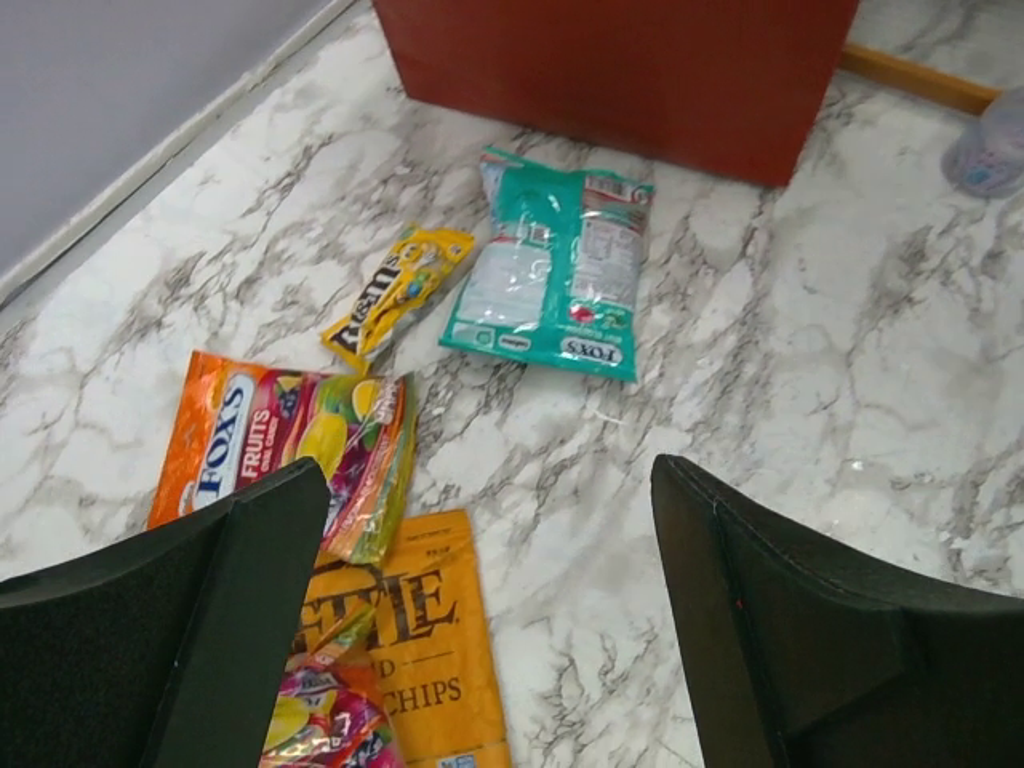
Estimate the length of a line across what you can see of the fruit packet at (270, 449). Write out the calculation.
Physical size ≈ 16.8 cm
Endpoints: (173, 433), (410, 474)
Apparent size = sqrt((410 - 173)^2 + (474 - 433)^2) = 241 px
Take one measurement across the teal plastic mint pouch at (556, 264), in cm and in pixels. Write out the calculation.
Physical size ≈ 14.3 cm
Endpoints: (537, 363), (574, 171)
Apparent size = sqrt((574 - 537)^2 + (363 - 171)^2) = 196 px
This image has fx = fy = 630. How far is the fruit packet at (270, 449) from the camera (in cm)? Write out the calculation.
Distance = focal length * physical size / apparent size = 630 * 16.8 / 241 = 43.9 cm
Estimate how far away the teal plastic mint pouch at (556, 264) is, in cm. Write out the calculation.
Distance = focal length * physical size / apparent size = 630 * 14.3 / 196 = 46.0 cm
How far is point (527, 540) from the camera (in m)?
0.419
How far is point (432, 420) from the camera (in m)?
0.445
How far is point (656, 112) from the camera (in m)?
0.428
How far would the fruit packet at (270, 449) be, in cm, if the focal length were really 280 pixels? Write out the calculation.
Distance = focal length * physical size / apparent size = 280 * 16.8 / 241 = 19.5 cm
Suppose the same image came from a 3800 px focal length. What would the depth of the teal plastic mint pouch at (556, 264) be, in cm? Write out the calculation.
Distance = focal length * physical size / apparent size = 3800 * 14.3 / 196 = 277.2 cm
